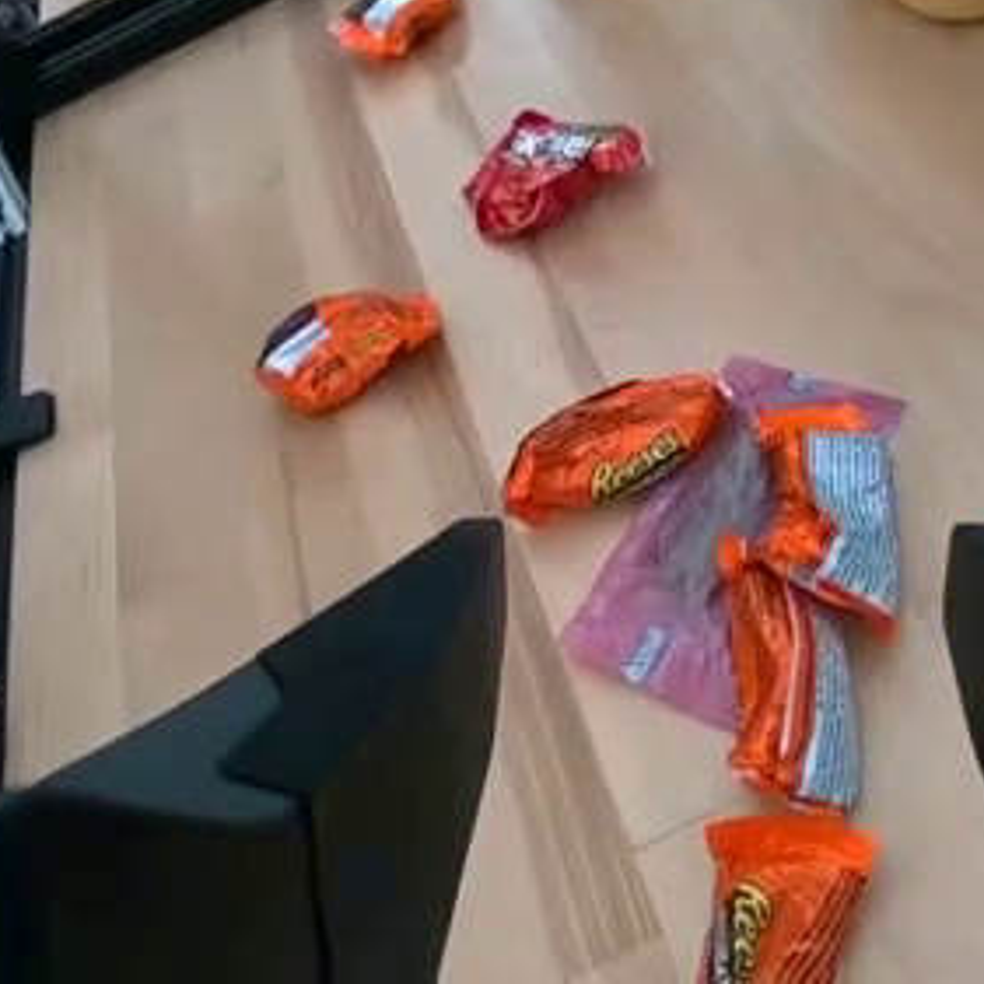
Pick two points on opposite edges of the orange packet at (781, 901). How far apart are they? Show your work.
Real span ≈ 3.3 cm
Opposite edges: (715, 898), (859, 905)
Span in pixels = √((859 - 715)² + (905 - 898)²) = 144 px
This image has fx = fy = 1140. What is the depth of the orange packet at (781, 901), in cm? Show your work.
Depth = focal length × real span / span in pixels = 1140 × 3.3 / 144 = 26.1 cm
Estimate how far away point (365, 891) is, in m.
0.065
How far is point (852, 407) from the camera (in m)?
0.342
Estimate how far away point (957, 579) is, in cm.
10.5
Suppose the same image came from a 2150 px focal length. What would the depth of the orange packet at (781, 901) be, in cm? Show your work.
Depth = focal length × real span / span in pixels = 2150 × 3.3 / 144 = 49.3 cm
